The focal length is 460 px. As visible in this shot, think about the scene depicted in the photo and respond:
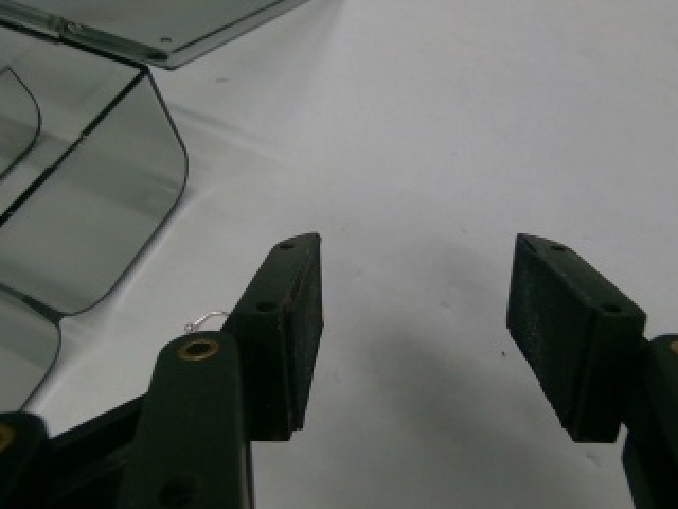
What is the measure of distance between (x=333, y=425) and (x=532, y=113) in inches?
5.21

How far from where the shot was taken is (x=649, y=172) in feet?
0.504

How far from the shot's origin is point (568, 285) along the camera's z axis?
0.239 ft

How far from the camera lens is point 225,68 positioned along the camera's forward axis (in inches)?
7.33

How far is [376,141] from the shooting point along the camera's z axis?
0.165 meters

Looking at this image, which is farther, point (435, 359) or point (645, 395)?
point (435, 359)

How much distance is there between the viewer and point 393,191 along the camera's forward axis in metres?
0.155

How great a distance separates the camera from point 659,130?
0.533 feet

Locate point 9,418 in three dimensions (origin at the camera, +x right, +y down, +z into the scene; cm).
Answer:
(-4.0, 2.0, 5.9)

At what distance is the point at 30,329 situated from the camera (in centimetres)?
13.8

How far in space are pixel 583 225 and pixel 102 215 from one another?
15.7 centimetres

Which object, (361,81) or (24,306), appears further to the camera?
(361,81)

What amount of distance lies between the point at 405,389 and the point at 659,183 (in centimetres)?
11.6

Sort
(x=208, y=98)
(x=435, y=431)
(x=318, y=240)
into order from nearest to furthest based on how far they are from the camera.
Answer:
(x=318, y=240), (x=435, y=431), (x=208, y=98)

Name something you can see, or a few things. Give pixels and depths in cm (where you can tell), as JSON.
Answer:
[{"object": "tiny wire hook", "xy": [208, 317]}, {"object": "box", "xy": [66, 200], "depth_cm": 15.8}]

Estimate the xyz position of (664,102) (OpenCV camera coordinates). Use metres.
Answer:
(0.127, -0.059, 0.169)

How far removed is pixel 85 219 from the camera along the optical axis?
15.4 cm

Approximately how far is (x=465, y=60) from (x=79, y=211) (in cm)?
15.2
